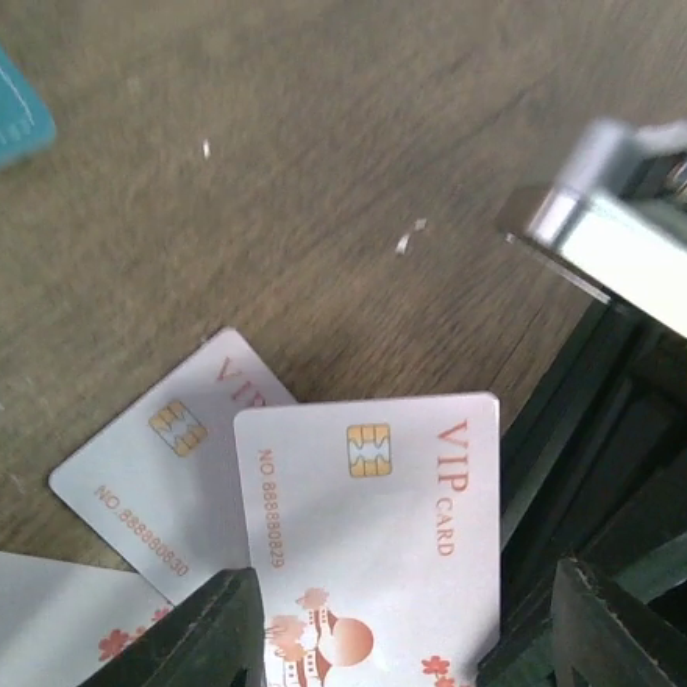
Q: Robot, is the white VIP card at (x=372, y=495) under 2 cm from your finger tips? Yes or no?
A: No
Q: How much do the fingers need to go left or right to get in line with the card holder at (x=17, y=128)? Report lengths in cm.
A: 7.9 cm to the left
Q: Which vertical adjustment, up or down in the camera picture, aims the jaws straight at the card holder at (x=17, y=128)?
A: Up
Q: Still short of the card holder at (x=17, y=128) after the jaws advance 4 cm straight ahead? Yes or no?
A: Yes
